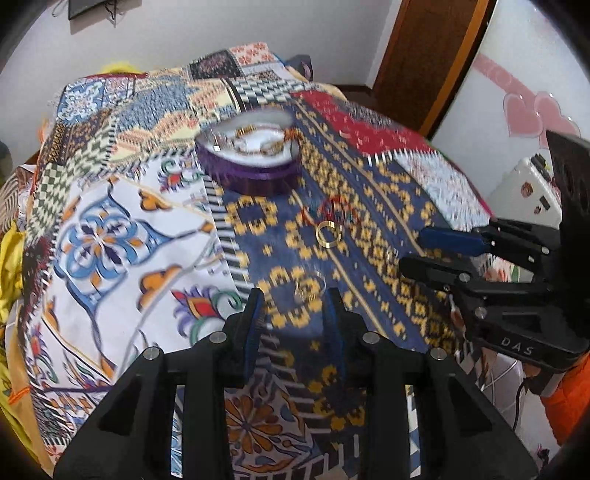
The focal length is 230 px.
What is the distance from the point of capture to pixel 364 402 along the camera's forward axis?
0.325 feet

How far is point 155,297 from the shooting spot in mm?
105

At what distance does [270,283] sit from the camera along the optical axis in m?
0.14

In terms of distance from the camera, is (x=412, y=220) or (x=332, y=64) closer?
(x=412, y=220)

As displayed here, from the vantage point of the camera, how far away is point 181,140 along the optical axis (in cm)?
20.7

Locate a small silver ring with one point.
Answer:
(307,285)

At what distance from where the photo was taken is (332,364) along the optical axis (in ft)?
0.37

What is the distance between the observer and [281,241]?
160mm

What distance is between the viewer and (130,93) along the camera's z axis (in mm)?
330

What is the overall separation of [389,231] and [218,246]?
131 mm

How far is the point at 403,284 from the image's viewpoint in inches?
5.77

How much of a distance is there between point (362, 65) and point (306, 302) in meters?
2.17

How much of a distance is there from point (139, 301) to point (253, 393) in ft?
0.25

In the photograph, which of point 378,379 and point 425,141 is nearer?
point 378,379

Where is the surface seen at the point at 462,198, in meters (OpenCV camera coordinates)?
(0.189, -0.045, 0.204)

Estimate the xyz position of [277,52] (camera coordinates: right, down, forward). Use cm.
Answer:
(-12.1, -123.2, 113.5)

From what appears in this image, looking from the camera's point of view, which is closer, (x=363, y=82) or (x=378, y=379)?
(x=378, y=379)

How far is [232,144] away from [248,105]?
0.11m
